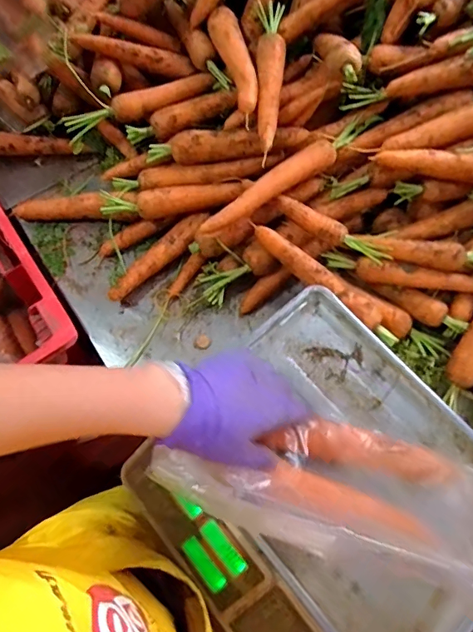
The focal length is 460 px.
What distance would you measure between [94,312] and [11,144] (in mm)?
319

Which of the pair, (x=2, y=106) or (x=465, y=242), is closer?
(x=465, y=242)

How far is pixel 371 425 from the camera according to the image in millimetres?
502

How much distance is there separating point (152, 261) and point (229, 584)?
0.407 metres

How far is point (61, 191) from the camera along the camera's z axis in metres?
0.744

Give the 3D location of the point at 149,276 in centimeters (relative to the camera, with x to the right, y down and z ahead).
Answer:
(-12.6, -5.7, 66.3)

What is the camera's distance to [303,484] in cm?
42.2

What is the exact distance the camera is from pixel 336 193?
0.654m

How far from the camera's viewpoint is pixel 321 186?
66.6 cm

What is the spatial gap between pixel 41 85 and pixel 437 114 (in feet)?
2.038

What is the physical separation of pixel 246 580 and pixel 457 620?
19.5cm

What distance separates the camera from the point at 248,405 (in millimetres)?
370

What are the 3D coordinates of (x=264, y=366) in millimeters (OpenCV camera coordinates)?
(26, 47, 432)

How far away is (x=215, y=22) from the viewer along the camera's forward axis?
0.665 m

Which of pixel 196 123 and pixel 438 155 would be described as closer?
pixel 438 155

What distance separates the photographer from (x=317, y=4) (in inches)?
25.47

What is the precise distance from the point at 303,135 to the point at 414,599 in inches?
21.61

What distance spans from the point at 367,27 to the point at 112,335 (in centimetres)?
57.8

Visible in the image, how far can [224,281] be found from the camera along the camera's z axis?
64.3cm

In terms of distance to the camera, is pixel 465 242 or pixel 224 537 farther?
pixel 465 242

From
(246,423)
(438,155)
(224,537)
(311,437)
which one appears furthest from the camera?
(438,155)

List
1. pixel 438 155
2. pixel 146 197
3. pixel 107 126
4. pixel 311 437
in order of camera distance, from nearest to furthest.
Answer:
pixel 311 437
pixel 438 155
pixel 146 197
pixel 107 126

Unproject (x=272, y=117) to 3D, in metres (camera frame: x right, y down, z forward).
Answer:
(0.047, -0.264, 0.607)
